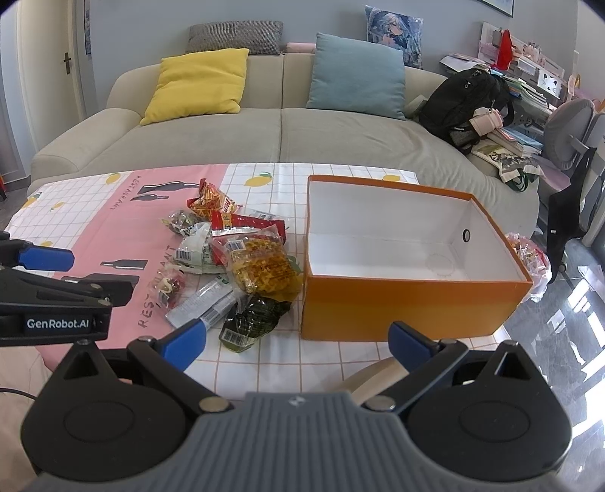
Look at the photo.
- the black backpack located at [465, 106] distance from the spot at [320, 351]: 112.5 cm
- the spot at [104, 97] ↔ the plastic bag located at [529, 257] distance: 236.3 cm
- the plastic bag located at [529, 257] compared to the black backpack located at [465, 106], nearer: The plastic bag
